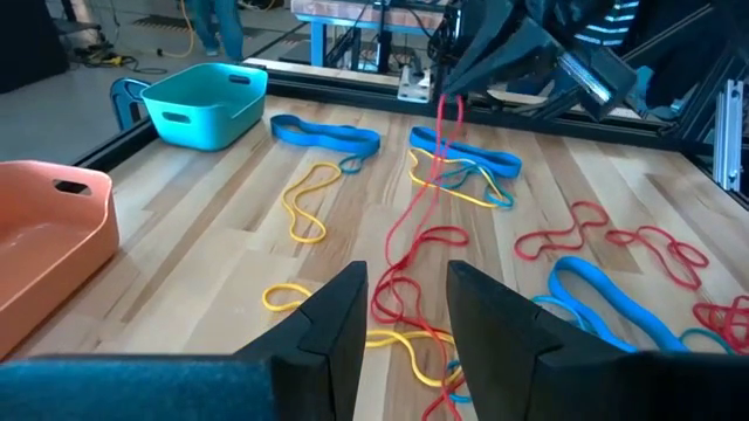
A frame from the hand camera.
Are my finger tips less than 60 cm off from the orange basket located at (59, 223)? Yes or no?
Yes.

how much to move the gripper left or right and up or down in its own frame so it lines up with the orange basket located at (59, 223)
27.7 cm left, then 6.0 cm down.

